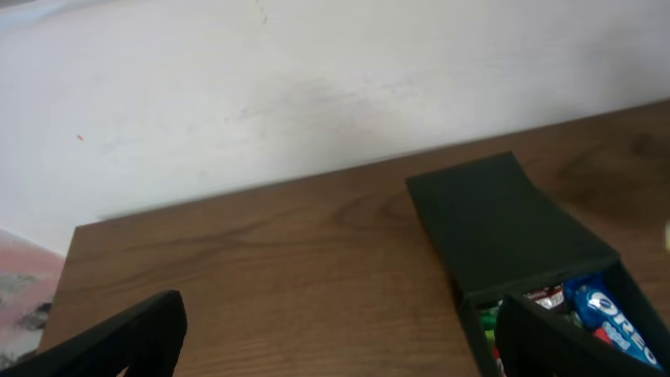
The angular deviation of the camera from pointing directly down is 34°.
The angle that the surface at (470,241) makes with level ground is 21°.
